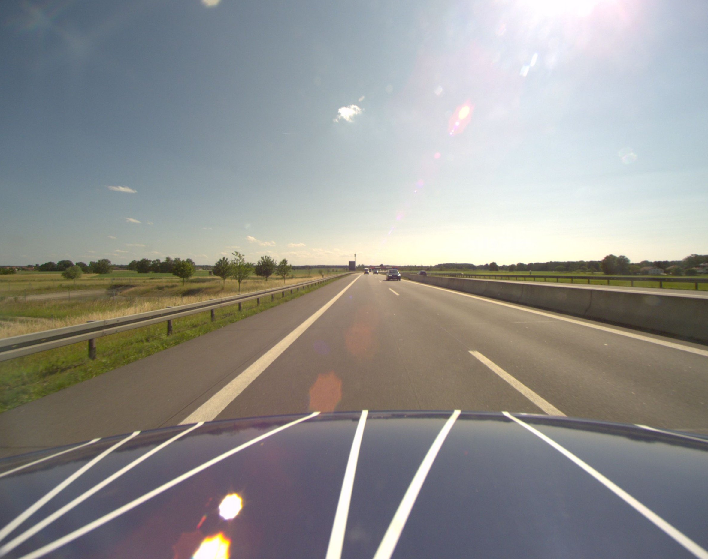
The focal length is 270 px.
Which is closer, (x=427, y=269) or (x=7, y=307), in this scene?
(x=7, y=307)

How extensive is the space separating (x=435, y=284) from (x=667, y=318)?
20.0 m

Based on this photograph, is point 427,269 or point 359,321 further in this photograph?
point 427,269

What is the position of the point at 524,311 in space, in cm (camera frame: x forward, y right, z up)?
(992, 636, -116)

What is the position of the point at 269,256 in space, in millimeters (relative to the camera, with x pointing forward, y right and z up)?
(63868, -19465, 5426)

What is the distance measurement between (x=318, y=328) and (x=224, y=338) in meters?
2.46

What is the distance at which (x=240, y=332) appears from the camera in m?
7.85

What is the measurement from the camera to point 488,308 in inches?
419

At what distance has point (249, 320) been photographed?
10106mm

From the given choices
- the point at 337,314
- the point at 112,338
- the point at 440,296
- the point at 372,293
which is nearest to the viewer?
the point at 112,338

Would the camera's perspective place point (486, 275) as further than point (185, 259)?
No

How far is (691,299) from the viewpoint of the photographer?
12.5 m

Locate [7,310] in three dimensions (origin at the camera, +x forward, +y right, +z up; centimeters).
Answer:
(3011, -3603, -317)

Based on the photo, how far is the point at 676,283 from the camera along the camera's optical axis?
16598 millimetres

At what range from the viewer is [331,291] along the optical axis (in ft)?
72.0

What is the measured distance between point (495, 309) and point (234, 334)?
370 inches

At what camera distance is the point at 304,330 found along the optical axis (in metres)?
8.00

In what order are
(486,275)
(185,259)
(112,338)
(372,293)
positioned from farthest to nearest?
(185,259) → (486,275) → (372,293) → (112,338)

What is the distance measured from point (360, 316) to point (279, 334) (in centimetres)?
320

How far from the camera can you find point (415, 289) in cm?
2150

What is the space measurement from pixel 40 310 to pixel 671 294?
5171cm

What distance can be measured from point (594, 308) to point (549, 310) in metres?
1.73

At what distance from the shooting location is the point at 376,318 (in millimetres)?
9505
